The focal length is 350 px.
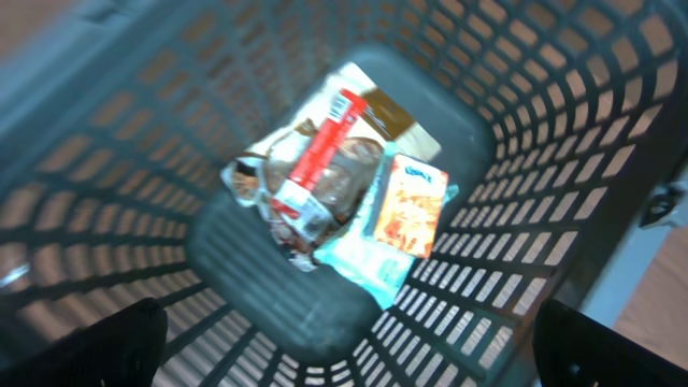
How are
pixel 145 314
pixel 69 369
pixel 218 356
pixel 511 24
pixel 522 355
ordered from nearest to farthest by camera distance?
pixel 69 369 → pixel 145 314 → pixel 522 355 → pixel 218 356 → pixel 511 24

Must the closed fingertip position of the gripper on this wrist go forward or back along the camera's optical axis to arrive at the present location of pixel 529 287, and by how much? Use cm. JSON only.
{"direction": "forward", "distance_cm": 12.1}

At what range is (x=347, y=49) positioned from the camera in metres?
0.436

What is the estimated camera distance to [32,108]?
0.177 metres

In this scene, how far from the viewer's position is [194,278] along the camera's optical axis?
14.46 inches

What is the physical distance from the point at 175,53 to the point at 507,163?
34.2 cm

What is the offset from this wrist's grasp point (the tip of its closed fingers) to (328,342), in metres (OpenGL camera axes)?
(-0.018, -0.131, -0.293)

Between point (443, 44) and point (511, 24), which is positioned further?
point (443, 44)

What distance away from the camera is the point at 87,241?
249 mm

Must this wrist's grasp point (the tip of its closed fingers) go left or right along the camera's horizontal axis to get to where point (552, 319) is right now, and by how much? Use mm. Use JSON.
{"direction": "right", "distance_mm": 50}

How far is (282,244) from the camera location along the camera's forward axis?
15.12 inches

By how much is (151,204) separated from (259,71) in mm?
153

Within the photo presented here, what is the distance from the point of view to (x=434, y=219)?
0.292 meters

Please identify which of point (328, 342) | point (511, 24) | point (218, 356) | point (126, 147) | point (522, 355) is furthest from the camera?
point (328, 342)

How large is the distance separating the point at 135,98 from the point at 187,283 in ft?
0.659

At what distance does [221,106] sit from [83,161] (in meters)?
0.115

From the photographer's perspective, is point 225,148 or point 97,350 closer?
point 97,350

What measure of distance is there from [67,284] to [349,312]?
0.265 metres

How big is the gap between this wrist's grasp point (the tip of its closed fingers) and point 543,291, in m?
0.158

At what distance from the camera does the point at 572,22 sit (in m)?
0.280

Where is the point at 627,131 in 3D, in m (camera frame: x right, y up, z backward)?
(0.198, 0.044, -0.242)

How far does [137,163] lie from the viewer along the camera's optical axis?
0.260 meters

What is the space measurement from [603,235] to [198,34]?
273 mm

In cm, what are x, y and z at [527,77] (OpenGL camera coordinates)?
(18.1, 11.6, -34.6)

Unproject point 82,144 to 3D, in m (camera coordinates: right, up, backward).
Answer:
(-0.160, 0.030, -0.210)

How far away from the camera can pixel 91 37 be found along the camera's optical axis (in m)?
0.182

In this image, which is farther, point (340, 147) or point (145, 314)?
point (340, 147)
